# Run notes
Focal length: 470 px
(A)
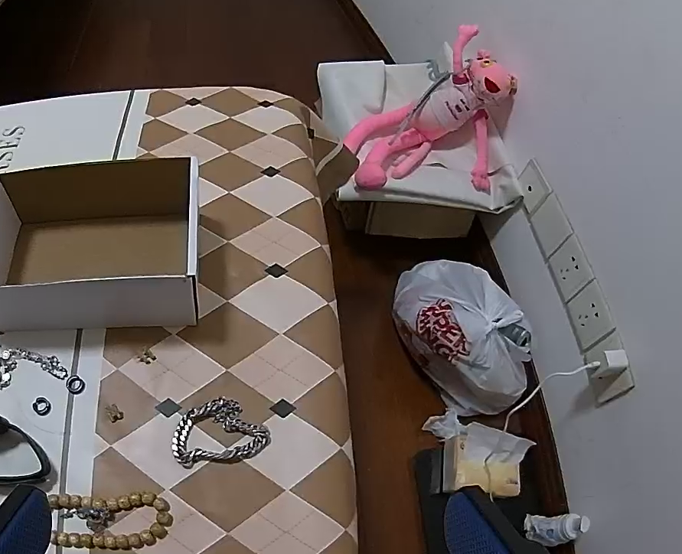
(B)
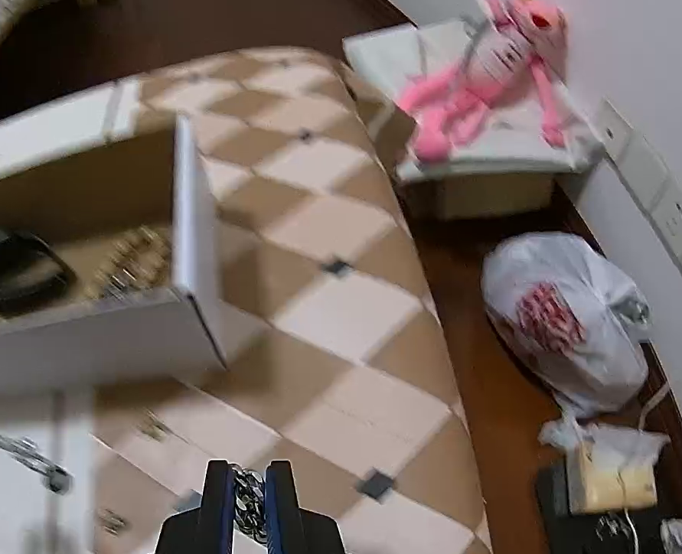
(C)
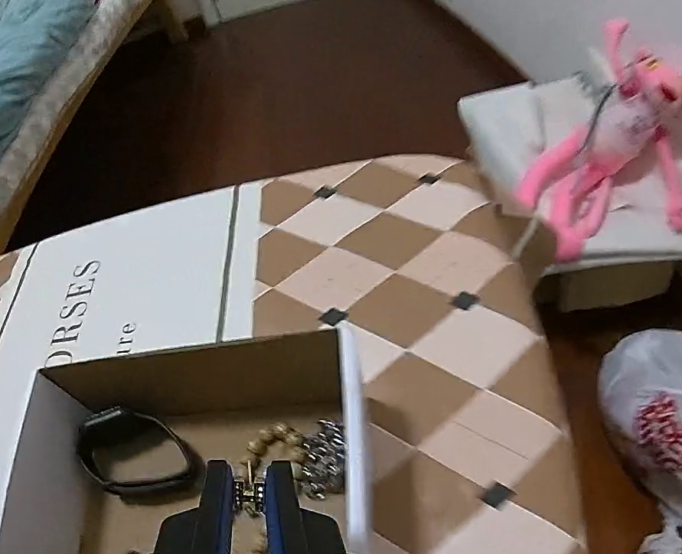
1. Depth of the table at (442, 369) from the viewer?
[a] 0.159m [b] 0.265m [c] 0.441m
b
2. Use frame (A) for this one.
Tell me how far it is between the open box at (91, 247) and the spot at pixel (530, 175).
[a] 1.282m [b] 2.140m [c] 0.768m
c
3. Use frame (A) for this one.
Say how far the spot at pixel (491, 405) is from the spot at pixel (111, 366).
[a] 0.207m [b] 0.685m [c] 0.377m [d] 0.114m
b
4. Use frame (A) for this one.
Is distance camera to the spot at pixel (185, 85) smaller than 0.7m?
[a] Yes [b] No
b
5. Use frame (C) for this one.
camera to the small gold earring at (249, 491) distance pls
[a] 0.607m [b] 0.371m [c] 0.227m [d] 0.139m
c
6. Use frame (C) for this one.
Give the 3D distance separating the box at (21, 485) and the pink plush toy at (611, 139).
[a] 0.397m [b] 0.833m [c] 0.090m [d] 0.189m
b
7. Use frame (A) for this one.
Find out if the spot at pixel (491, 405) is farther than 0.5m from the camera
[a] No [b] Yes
b
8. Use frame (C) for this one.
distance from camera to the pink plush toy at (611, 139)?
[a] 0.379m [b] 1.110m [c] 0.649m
c
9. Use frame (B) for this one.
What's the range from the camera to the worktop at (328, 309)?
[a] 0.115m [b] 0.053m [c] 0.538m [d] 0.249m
d
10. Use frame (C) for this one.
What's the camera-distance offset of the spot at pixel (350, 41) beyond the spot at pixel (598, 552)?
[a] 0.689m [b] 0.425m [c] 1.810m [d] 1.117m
d
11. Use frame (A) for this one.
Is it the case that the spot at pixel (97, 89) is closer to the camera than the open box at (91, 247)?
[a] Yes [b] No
b
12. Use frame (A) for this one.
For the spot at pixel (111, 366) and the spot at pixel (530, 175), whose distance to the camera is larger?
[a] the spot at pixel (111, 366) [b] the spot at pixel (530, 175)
b
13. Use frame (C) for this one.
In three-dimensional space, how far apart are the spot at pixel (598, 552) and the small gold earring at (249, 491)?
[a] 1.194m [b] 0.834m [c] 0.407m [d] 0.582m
d
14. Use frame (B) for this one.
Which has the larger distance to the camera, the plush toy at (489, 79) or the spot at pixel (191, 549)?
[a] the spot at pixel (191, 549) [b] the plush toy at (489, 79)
b
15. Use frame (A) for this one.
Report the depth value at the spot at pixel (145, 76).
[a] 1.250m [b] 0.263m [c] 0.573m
a
